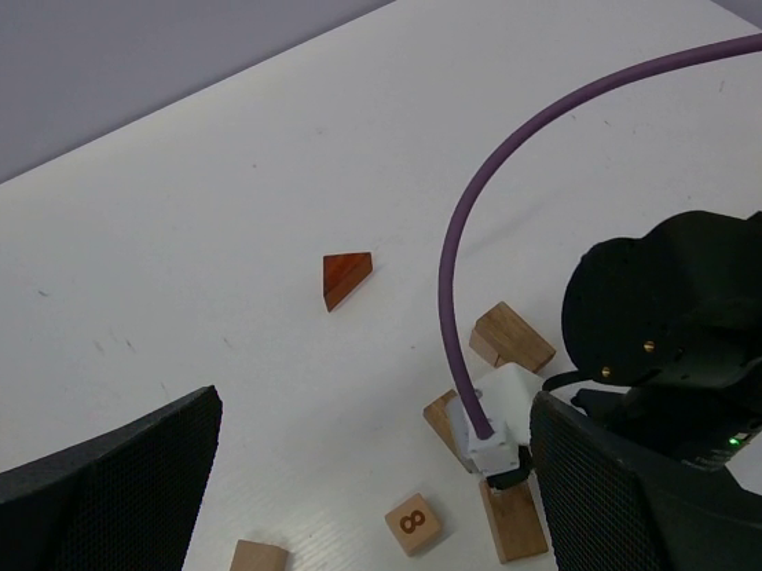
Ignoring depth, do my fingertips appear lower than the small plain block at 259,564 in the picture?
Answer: No.
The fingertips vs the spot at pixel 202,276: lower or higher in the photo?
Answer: Lower.
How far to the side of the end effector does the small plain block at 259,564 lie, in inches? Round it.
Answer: 3 in left.
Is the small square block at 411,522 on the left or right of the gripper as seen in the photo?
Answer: Right.
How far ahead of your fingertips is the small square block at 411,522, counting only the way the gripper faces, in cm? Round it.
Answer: Approximately 5 cm.
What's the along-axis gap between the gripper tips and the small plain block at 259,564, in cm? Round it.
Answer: Approximately 3 cm.
